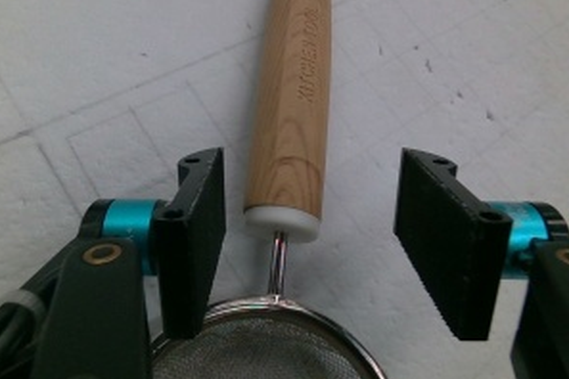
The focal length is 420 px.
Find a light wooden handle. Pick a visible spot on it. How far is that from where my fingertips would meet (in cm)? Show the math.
Where the fingertips would meet: pixel (310, 186), depth ≈ 11.2 cm
Light wooden handle: pixel (297, 96), depth ≈ 11.7 cm
Ahead = object depth - fingertip depth = 11.7 - 11.2 = 0.5 cm
Right of the fingertips ≈ -0.3 cm
Down from the fingertips ≈ -2.5 cm
Distance = √(ahead² + right² + down²) = √(0.5² + (-0.3)² + (-2.5)²) = 2.6 cm
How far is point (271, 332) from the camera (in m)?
0.105
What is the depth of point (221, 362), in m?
0.100
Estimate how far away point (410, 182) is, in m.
0.094
